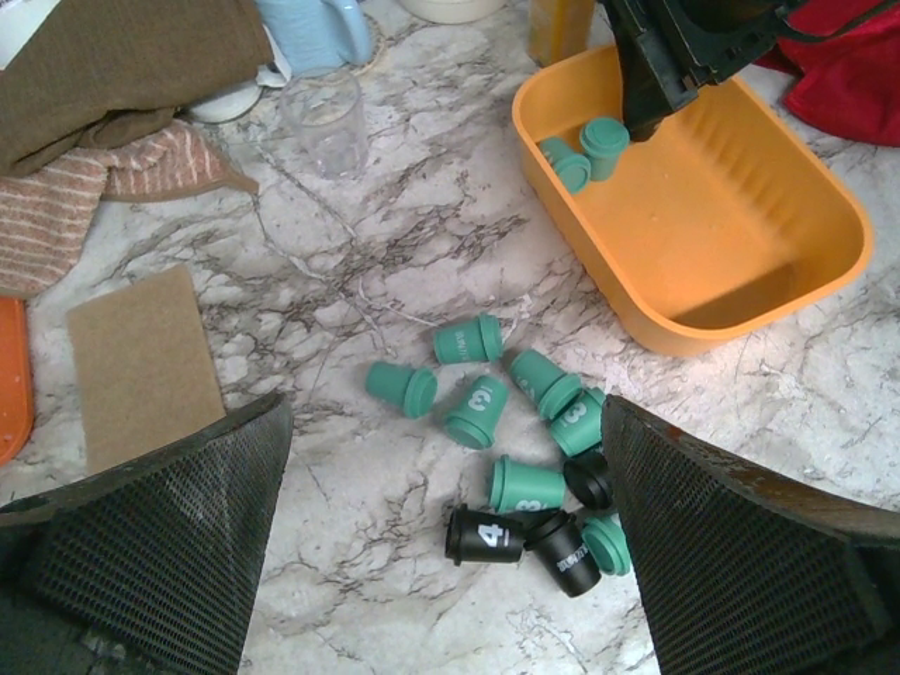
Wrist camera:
To avoid the folded brown cloth seen at (125, 72), the gripper should sidestep right.
Vertical direction of the cardboard square from the folded brown cloth seen at (125, 72) in the frame: down
With respect to the fingertips, the cardboard square shows up on the left side of the frame.
